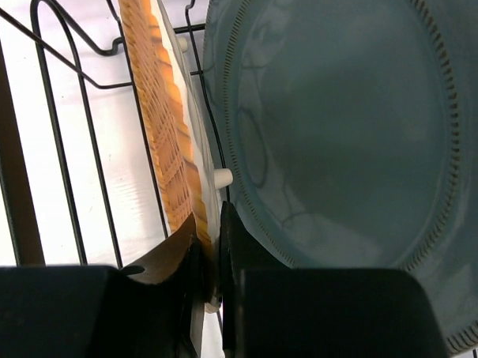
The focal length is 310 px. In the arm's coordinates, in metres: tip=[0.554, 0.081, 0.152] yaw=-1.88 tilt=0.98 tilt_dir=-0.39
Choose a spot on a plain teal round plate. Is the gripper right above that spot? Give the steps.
Plain teal round plate: pixel (344, 137)
Spot straight below the gripper: (215, 211)
Error right in the image ≈ 0.055 m
Error up in the image ≈ 0.032 m
Image right, in the arm's axes = (cos(yaw), sin(yaw)) = (cos(-1.88), sin(-1.88)) = (-0.304, -0.953)
Image up, in the arm's axes = (-sin(yaw), cos(yaw)) = (0.953, -0.304)
Move = error right * image right + error up * image up = 0.055 * (-0.304, -0.953) + 0.032 * (0.953, -0.304) = (0.014, -0.062) m
New position = tip + move = (0.554, 0.081) + (0.014, -0.062) = (0.568, 0.019) m
Length of the move = sqrt(0.014^2 + (-0.062)^2) = 0.064 m
Lined up (within 0.02 m)? 0.064 >= 0.02, so no
